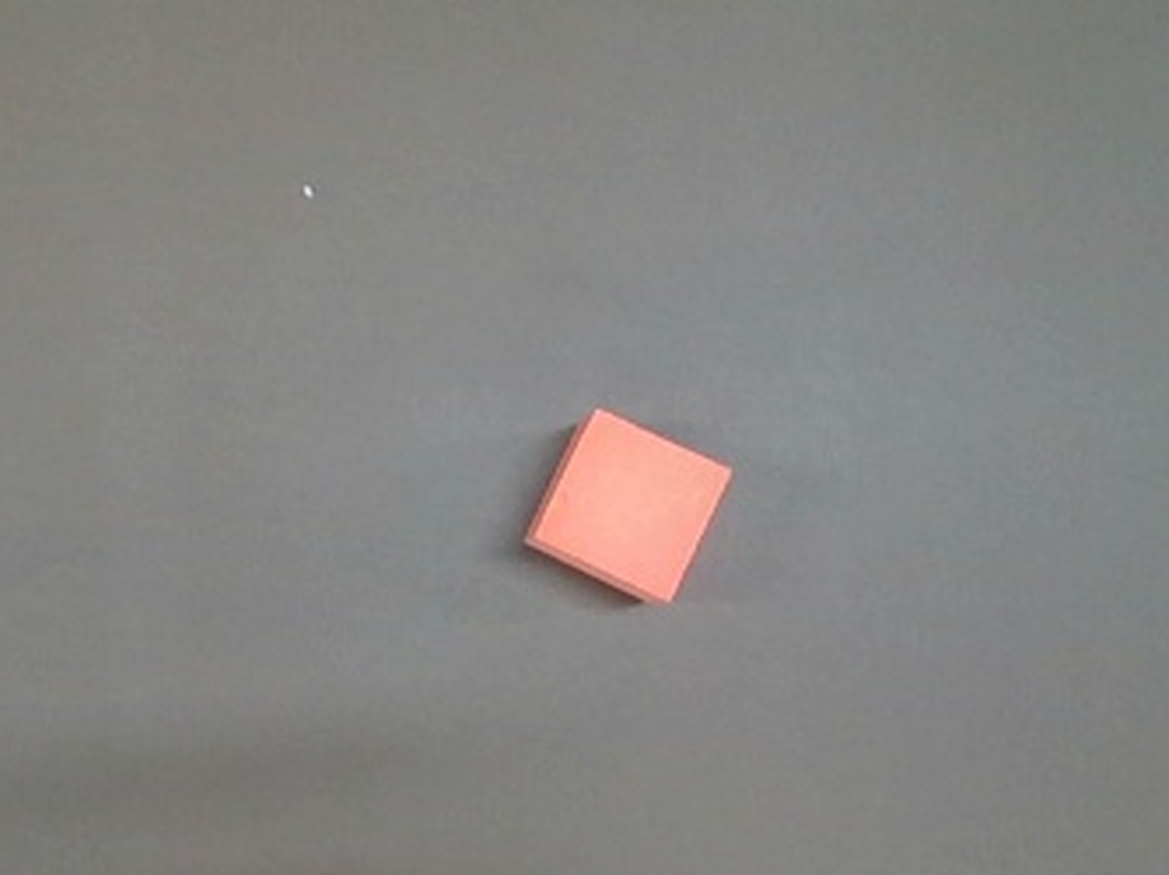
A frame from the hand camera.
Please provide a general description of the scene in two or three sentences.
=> The view shows a plain grey surface on which a single salmon-orange block rests slightly below the centre. A tiny white speck is visible towards the upper left, and the rest of the surface is bare.
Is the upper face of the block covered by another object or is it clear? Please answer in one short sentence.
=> The upper face of the block is clear.
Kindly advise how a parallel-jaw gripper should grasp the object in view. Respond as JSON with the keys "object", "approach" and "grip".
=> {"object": "salmon-orange block", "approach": "from above, with the gripper rotated to match the angle of the block's sides", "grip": "close the jaws on two opposite side faces"}
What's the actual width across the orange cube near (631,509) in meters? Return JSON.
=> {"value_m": 0.065}
